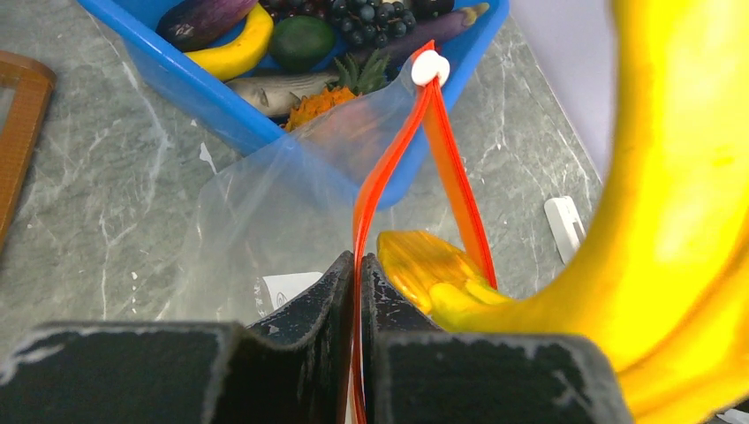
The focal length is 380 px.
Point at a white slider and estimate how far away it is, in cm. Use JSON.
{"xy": [430, 66], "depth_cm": 16.2}
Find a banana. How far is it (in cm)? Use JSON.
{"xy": [671, 220], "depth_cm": 7.6}
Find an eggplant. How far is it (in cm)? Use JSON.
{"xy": [198, 20], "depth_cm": 37.8}
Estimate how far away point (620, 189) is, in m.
0.081
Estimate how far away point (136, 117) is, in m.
0.378
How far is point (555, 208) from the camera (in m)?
0.572
